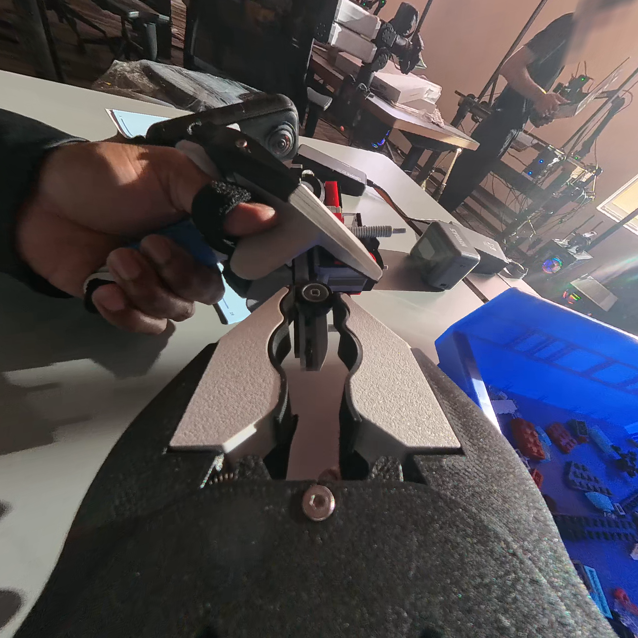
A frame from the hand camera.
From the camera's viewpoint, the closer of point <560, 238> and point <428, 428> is point <428, 428>.
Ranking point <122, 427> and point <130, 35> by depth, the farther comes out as point <130, 35>.
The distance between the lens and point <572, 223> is 2628 millimetres.
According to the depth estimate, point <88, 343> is 170 millimetres from the camera.
